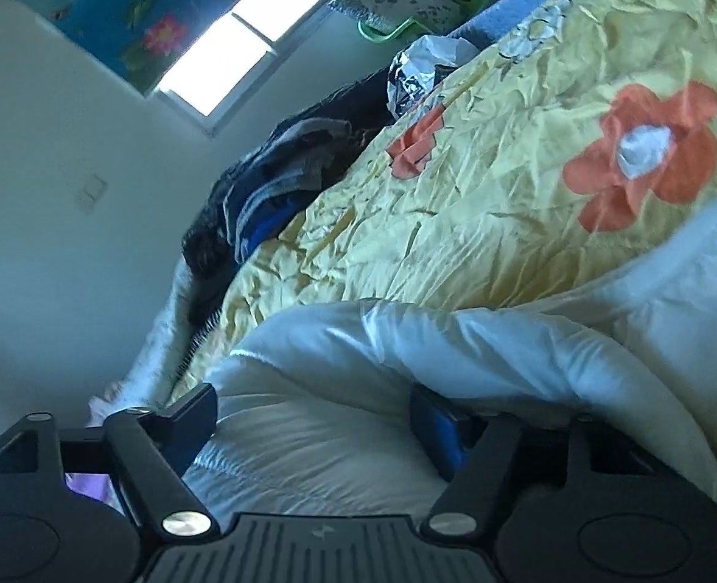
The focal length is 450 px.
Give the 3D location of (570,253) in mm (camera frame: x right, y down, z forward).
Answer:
(94, -16, 186)

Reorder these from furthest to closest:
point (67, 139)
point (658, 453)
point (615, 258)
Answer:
point (67, 139) → point (615, 258) → point (658, 453)

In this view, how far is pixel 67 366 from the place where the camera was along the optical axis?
1.893m

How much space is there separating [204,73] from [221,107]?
0.211 m

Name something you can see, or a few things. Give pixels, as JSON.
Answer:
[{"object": "window", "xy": [243, 42]}]

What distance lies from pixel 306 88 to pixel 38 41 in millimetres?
1445

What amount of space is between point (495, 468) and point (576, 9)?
0.438 m

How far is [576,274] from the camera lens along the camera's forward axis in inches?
6.91

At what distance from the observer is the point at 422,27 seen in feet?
5.547

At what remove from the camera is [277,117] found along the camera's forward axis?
205.8 cm

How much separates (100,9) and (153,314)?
1.590 metres

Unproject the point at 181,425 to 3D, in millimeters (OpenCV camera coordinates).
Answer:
(-45, 34, 106)

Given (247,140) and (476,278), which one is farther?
(247,140)

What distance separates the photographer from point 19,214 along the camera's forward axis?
1724 mm

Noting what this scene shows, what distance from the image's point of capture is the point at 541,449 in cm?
8.0

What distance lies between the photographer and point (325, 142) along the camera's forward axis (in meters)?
0.724

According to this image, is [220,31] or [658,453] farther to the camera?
[220,31]

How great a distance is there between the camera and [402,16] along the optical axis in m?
1.743
